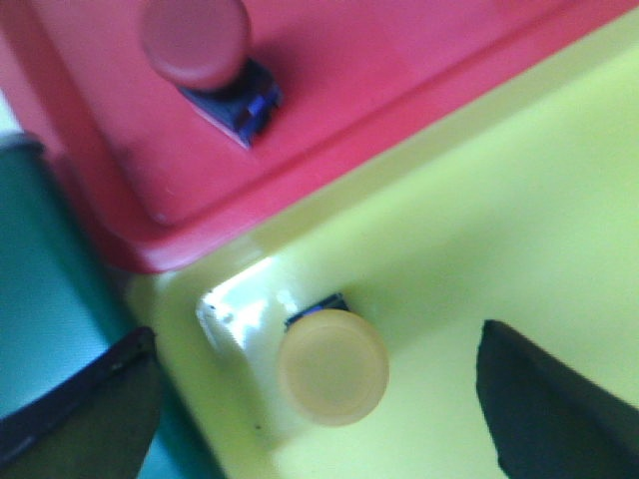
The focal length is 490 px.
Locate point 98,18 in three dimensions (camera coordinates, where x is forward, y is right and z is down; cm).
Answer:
(25.5, -11.2, -10.8)

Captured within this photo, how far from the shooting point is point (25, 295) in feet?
0.574

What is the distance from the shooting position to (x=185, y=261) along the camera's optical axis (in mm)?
214

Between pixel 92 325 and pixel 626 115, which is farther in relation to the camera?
pixel 626 115

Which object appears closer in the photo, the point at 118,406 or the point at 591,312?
the point at 118,406

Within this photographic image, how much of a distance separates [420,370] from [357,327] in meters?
0.087

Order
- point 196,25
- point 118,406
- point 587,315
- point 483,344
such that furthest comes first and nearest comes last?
point 587,315
point 196,25
point 483,344
point 118,406

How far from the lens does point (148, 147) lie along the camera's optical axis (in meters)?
0.250

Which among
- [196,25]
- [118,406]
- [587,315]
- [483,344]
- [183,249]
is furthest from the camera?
[587,315]

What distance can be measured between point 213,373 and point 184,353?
0.071 ft

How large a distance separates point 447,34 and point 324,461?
0.219 metres

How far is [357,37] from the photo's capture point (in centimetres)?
25.2

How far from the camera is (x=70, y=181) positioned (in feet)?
0.706

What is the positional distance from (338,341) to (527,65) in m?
0.148

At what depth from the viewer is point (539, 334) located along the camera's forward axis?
0.776 feet

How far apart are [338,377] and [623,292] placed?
15.8 centimetres

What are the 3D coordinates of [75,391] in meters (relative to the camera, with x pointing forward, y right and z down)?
(0.084, -0.041, 0.028)

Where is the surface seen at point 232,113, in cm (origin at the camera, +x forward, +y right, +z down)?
(20.8, -3.6, -4.8)

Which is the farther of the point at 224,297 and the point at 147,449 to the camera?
the point at 224,297

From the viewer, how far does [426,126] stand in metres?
0.217

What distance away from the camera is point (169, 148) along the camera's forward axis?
0.250 meters

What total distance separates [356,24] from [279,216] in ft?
0.365

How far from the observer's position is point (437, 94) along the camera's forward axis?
0.715 ft
